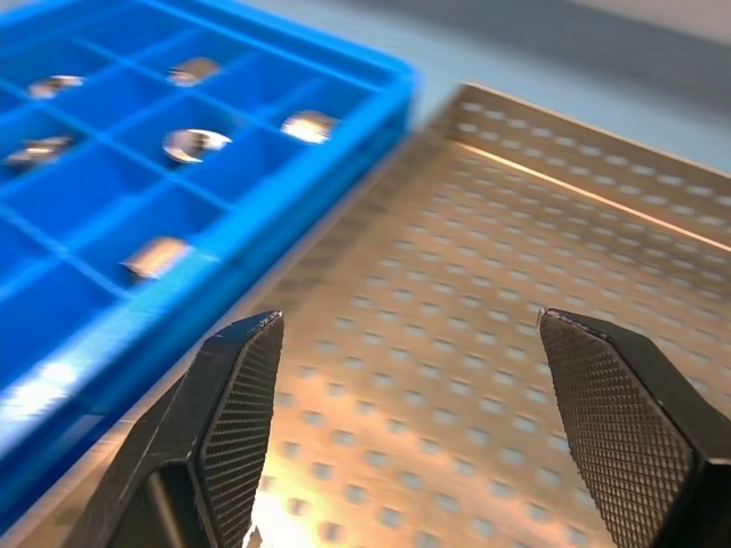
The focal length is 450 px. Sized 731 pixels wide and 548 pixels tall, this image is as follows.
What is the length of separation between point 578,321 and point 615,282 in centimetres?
18.9

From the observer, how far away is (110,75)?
0.283 meters

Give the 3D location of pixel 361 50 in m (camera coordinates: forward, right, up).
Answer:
(0.282, 0.003, 0.139)

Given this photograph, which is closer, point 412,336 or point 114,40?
point 412,336

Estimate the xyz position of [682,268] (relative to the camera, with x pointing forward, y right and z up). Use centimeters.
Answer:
(25.9, 18.9, 0.2)

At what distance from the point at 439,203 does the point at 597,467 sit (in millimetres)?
213

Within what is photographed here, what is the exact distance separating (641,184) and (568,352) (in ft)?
0.781

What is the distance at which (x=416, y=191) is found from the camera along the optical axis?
28.0 cm

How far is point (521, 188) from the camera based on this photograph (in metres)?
0.293

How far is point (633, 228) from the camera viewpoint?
0.277 meters

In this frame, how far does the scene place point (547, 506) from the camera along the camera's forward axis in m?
0.174

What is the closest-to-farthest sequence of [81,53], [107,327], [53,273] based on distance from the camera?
[107,327]
[53,273]
[81,53]

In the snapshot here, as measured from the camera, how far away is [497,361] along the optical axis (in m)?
0.212

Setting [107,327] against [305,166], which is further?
[305,166]

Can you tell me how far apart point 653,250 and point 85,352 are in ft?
0.967

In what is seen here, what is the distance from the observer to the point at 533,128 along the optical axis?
11.46 inches

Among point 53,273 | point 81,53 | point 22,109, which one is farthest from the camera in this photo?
point 81,53

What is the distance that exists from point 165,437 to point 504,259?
22.3 centimetres

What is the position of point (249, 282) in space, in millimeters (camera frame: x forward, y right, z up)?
(213, -51, -5)

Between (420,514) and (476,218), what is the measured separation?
16.8cm

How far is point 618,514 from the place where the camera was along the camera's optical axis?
71 mm

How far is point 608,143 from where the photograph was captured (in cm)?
27.4
